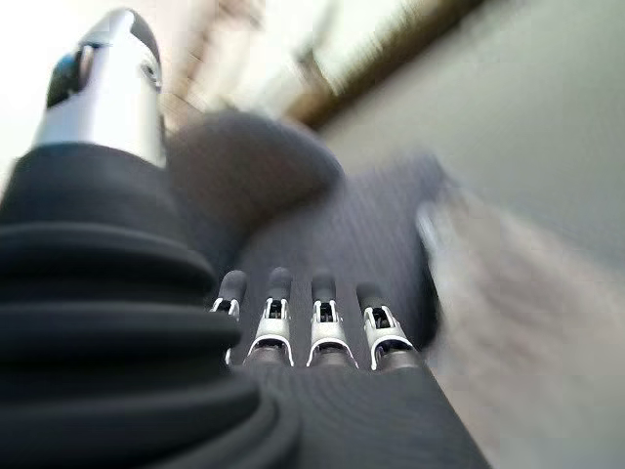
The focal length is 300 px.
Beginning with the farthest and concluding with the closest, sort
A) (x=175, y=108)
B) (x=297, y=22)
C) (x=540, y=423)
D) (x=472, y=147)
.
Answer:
(x=175, y=108), (x=297, y=22), (x=472, y=147), (x=540, y=423)

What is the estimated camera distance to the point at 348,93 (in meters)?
1.45

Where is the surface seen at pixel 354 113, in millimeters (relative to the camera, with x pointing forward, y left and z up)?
(1356, -283, 458)

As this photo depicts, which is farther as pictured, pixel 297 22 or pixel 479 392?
pixel 297 22

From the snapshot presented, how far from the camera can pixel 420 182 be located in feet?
1.51

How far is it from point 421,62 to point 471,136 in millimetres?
447

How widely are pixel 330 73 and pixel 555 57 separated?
815 mm

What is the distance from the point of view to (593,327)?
13.02 inches

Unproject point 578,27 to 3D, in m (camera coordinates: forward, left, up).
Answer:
(0.709, -0.666, 0.438)

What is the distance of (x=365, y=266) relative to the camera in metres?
0.44

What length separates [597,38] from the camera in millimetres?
668

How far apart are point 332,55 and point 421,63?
1.194 feet

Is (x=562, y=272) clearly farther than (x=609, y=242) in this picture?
No

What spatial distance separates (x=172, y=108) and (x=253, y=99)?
652 millimetres

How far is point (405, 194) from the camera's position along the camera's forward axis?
0.46 m

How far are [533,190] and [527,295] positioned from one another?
0.43m

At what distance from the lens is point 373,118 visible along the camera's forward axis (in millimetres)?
1229

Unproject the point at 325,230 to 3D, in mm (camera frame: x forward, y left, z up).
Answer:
(539, -61, -24)

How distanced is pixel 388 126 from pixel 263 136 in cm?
69.8

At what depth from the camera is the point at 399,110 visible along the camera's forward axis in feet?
3.68

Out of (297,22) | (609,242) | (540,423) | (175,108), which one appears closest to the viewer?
(540,423)

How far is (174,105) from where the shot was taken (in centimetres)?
211.7

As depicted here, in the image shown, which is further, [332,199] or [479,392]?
[332,199]
